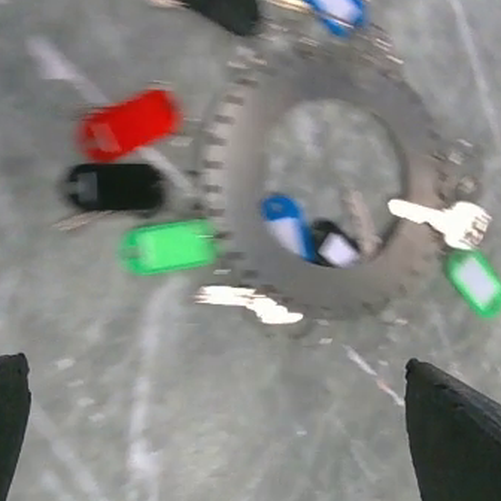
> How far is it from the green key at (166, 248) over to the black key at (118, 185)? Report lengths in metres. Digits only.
0.04
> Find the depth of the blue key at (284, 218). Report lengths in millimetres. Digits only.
324
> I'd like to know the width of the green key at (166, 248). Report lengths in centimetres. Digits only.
2
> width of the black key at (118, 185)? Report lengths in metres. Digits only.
0.02
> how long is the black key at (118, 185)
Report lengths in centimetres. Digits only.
5
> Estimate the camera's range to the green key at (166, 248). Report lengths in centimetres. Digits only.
31
